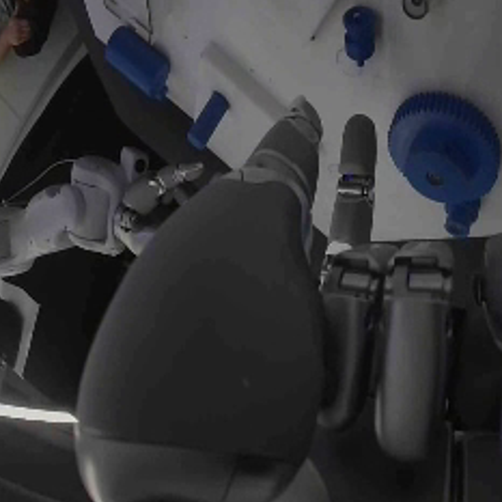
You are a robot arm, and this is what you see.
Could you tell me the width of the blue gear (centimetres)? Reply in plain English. 5.9 cm
